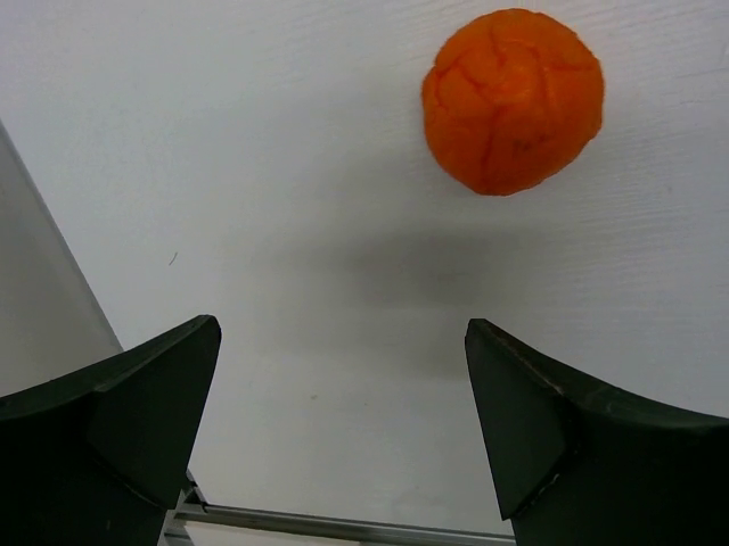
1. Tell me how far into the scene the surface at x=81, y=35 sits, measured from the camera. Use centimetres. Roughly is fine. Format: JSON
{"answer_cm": 24}
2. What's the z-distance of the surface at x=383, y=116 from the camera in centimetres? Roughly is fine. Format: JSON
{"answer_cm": 21}
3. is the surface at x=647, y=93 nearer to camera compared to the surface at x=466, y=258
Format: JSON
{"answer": true}
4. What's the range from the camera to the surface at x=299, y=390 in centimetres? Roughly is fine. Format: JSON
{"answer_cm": 32}
